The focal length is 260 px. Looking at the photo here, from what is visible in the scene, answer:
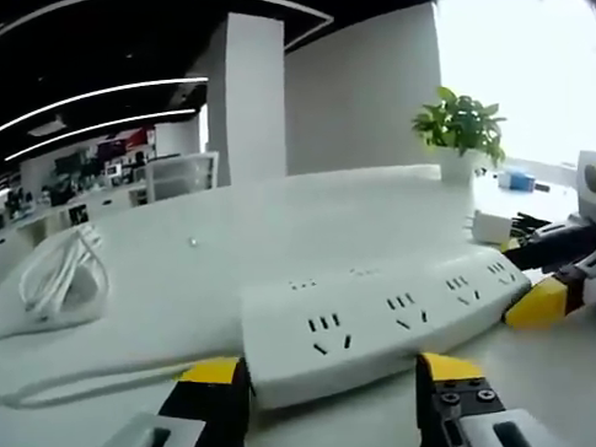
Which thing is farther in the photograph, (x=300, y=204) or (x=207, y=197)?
(x=207, y=197)

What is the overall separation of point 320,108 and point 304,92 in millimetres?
437

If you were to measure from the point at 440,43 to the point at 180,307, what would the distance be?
2760 millimetres

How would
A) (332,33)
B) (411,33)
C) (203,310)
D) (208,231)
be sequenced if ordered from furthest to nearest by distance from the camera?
1. (332,33)
2. (411,33)
3. (208,231)
4. (203,310)

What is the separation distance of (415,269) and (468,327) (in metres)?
0.052

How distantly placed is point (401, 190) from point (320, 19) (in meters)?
3.170

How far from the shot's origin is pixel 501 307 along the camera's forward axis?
125 mm

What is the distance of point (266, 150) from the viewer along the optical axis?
9.001 ft

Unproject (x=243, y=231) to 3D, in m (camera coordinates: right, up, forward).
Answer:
(-0.080, -0.011, 0.379)

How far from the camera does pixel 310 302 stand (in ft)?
0.453

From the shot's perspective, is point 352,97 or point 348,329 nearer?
point 348,329

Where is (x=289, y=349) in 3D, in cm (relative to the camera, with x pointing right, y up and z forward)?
(-0.5, -5.8, 11.1)

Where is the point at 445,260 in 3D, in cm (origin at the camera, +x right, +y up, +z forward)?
(10.4, -2.6, 16.2)

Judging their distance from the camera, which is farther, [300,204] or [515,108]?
[515,108]

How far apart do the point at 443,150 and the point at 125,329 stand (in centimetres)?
97.6

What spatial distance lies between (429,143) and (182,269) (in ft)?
3.098

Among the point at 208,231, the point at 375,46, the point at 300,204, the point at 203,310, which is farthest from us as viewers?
the point at 375,46

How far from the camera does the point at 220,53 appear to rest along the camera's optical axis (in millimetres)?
2304

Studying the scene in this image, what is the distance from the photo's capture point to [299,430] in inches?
3.48

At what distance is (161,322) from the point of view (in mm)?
172

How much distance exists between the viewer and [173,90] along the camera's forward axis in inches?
174.92

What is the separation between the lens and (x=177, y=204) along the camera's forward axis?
0.684 meters

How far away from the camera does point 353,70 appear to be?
2625mm
